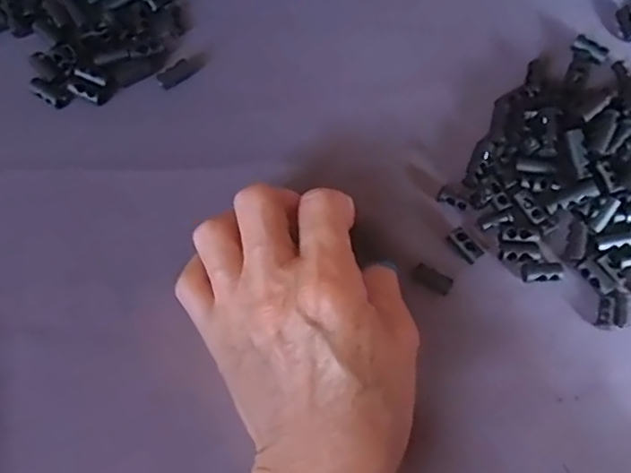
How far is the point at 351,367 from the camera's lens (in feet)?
0.73

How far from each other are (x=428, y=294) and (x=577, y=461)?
99mm

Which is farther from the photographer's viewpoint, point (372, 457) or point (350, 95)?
point (350, 95)

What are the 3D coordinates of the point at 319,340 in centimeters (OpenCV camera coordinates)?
(0.2, 4.0, 22.5)

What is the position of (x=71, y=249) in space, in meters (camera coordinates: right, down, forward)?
(-0.120, 0.006, 0.289)

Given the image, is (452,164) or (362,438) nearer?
(362,438)

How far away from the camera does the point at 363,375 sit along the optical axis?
0.22 meters

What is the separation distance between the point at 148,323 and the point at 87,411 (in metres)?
0.05

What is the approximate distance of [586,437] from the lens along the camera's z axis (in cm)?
26.7

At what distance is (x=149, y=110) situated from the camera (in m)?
0.30

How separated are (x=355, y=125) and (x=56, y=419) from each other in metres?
0.20

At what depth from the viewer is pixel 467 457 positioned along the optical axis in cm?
26.9

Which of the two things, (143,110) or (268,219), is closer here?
(268,219)

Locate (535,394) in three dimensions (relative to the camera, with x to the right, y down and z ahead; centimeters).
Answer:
(10.2, 7.3, 27.3)

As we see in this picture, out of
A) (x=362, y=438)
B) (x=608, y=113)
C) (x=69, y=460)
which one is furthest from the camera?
(x=608, y=113)

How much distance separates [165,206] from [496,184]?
0.16m

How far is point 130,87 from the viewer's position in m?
0.30

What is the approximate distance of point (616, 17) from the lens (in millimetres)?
322

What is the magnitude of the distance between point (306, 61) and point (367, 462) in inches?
7.97

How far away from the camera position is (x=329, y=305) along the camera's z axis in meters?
0.23

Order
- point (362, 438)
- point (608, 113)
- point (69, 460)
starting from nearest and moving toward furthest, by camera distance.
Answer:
point (362, 438), point (69, 460), point (608, 113)

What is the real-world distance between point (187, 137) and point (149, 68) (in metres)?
0.04

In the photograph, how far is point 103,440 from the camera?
26.7cm
